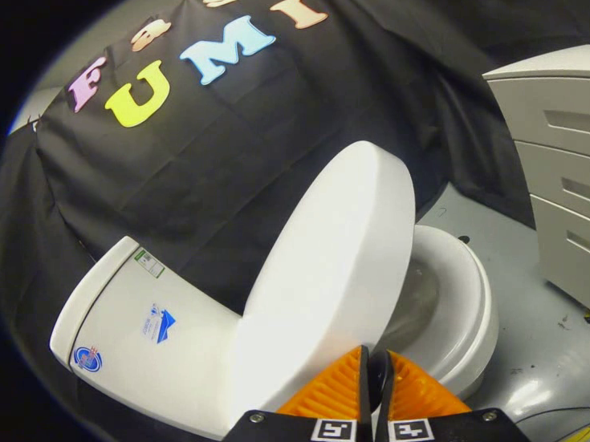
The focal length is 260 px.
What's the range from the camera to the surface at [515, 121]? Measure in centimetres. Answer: Approximately 23.5 cm.
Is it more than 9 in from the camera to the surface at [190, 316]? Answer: yes
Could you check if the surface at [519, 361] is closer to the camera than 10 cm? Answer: no
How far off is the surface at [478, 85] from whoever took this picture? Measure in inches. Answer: It's roughly 24.2 in from the lens.
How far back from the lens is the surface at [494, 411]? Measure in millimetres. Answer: 42 mm, roughly.
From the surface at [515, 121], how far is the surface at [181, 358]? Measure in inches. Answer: I get 23.9 in.
